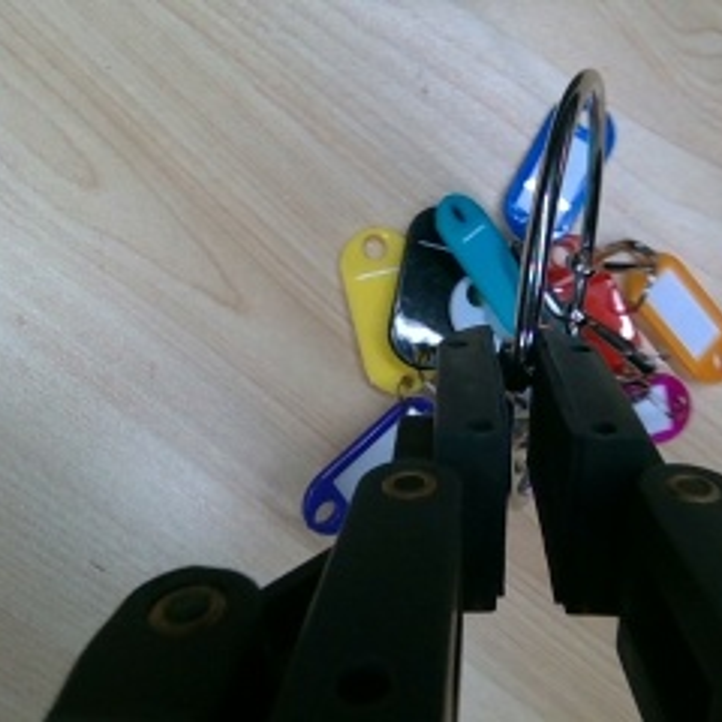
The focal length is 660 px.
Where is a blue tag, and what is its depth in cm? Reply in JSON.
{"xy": [326, 503], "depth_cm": 18.9}
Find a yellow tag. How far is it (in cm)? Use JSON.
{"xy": [374, 248], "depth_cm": 18.7}
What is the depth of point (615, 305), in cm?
18.7
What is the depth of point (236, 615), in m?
0.058
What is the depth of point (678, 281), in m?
0.203
